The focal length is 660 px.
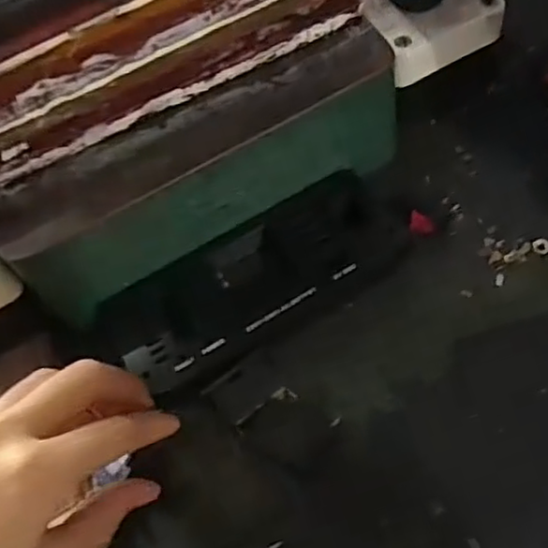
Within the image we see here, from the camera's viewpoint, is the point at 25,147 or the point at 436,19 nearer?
the point at 25,147

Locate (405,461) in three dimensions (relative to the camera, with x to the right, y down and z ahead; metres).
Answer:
(0.057, 0.082, 0.279)

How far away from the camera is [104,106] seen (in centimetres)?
29.7

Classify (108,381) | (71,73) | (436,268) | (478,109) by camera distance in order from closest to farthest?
(108,381)
(71,73)
(436,268)
(478,109)

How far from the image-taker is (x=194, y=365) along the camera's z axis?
0.997 feet

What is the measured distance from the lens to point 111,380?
263 mm

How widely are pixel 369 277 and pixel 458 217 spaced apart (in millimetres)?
59

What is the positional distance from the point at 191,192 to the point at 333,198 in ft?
0.24

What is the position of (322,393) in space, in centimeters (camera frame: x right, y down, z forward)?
(2.3, 5.5, 29.8)

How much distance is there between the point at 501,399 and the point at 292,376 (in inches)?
3.78

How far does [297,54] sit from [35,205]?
0.440ft

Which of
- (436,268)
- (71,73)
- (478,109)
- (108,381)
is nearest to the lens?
(108,381)

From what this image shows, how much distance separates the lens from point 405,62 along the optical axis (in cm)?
32.3

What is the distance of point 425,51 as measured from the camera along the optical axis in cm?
32.2

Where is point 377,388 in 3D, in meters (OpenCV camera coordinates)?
(0.048, 0.052, 0.296)

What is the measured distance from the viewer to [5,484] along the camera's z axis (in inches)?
8.47

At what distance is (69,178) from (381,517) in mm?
198

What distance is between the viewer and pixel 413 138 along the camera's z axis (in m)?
0.36

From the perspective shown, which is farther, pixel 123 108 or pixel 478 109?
pixel 478 109

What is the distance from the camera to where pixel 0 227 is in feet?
0.97

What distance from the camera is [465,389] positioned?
28.9 centimetres

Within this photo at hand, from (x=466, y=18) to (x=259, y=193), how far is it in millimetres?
133

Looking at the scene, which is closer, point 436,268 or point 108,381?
point 108,381
